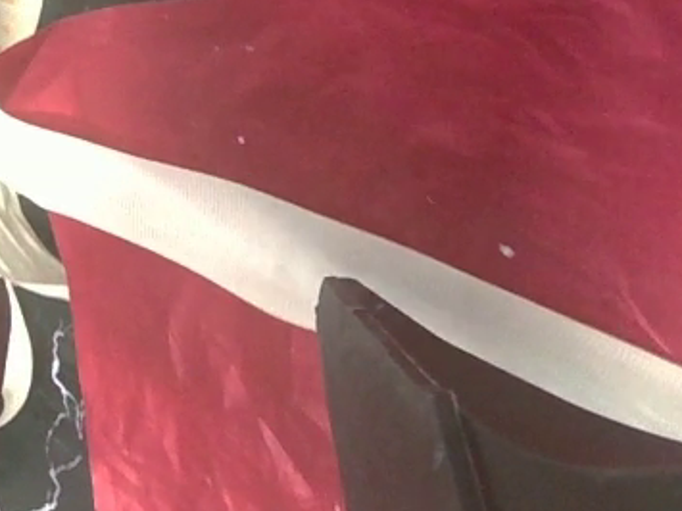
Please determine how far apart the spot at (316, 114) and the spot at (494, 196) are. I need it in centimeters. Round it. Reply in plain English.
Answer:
Taking depth into account, the spot at (316, 114) and the spot at (494, 196) are 3 cm apart.
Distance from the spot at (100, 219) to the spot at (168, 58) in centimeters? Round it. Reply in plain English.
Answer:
Measured point to point, the spot at (168, 58) and the spot at (100, 219) are 5 cm apart.
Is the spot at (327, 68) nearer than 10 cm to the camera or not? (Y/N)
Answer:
N.
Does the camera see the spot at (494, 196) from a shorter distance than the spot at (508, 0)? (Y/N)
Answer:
N.
